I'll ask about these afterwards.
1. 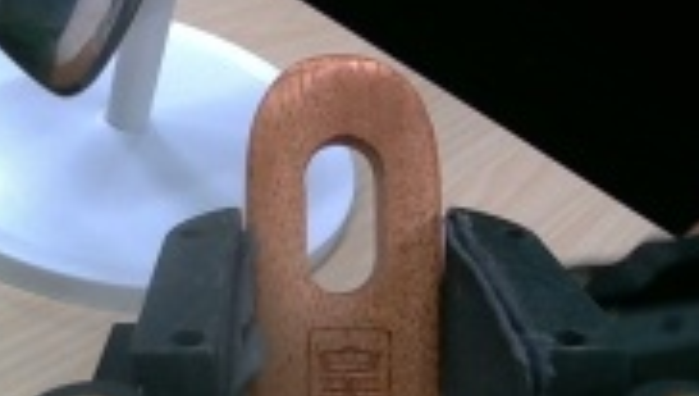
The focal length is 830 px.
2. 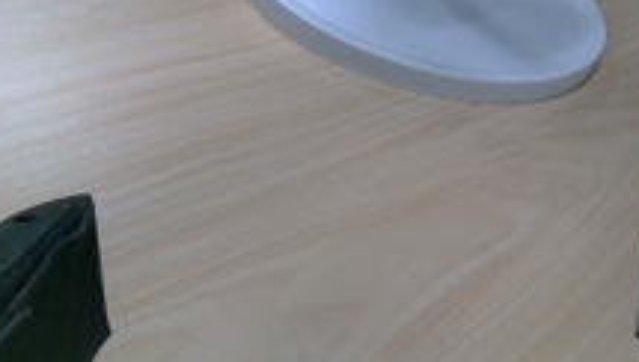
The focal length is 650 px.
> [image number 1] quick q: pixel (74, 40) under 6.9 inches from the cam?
No.
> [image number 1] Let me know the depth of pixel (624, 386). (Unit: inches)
About 3.0 inches.
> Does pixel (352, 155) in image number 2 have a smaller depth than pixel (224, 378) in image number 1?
No.
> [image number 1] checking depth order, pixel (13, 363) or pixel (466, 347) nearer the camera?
Pixel (466, 347).
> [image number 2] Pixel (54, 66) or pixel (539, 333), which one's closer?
Pixel (539, 333).
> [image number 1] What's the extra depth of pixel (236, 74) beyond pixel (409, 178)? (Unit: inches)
About 12.4 inches.
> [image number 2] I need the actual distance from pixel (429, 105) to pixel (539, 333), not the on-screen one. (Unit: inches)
About 4.6 inches.
